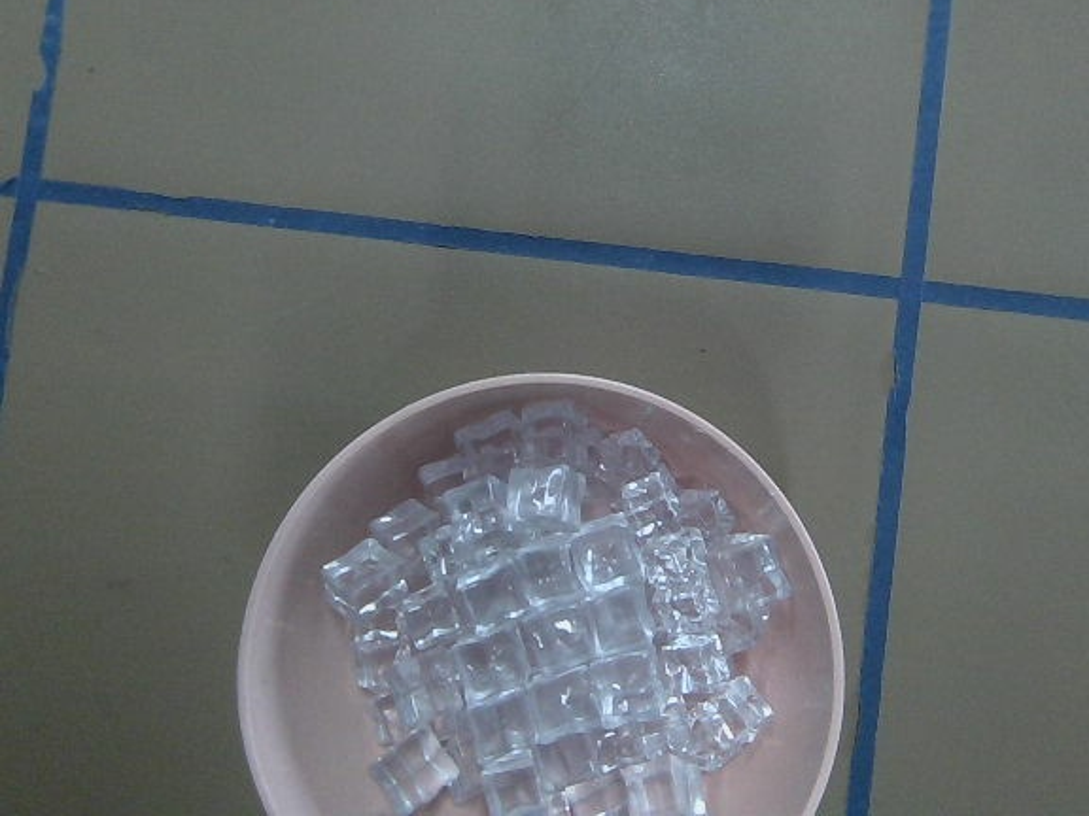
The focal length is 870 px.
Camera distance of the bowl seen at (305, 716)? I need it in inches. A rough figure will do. 13 inches
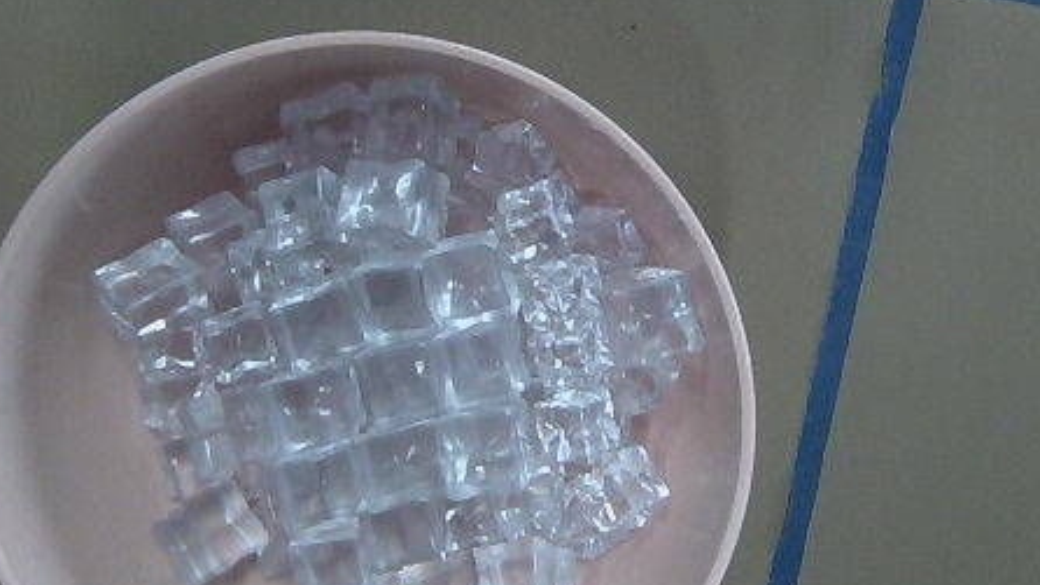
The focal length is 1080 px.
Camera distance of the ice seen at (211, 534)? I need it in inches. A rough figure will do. 13 inches
